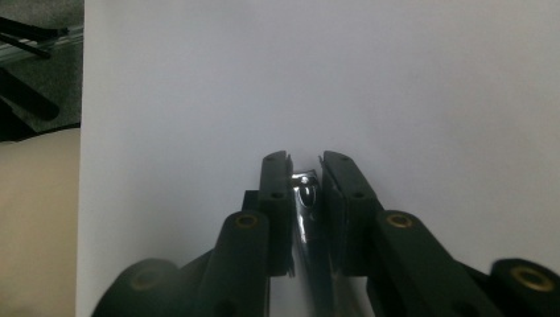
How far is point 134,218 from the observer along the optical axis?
113 mm

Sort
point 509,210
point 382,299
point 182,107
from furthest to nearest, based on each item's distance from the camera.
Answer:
point 182,107, point 509,210, point 382,299

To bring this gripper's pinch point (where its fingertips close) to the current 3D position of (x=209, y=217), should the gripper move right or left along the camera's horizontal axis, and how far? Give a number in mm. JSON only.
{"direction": "left", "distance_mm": 36}

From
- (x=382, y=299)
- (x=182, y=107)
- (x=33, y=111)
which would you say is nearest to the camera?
(x=382, y=299)

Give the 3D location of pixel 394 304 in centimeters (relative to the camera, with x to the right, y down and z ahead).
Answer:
(2.5, 3.2, 6.2)

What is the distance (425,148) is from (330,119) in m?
0.040

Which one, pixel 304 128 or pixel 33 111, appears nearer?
pixel 304 128

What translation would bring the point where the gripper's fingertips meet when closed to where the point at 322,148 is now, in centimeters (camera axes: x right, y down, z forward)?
(0.9, -1.0, 0.3)

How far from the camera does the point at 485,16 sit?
5.60 inches

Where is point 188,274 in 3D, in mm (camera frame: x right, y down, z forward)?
(-20, 25, 62)

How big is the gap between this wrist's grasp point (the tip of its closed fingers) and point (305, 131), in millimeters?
21

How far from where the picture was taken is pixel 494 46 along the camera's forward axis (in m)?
0.134

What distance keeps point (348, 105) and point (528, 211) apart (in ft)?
0.257

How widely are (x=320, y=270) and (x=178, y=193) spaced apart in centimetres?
6.4

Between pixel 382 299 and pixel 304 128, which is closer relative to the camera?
pixel 382 299

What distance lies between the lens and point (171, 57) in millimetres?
144

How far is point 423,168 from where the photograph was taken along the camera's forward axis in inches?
4.46

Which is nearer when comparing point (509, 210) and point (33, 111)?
point (509, 210)

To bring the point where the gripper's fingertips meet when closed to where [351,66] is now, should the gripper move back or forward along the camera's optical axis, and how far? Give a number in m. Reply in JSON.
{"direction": "forward", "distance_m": 0.023}

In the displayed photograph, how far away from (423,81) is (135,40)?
146 millimetres

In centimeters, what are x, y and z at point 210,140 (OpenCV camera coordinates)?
(-3.0, -0.8, 12.4)

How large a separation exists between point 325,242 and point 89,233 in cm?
9.2

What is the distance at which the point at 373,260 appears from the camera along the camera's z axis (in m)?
0.074

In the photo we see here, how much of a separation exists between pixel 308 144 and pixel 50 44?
1.295 meters

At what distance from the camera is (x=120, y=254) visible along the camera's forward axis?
0.108m

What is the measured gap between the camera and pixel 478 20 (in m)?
0.141

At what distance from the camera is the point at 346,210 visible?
7.3 centimetres
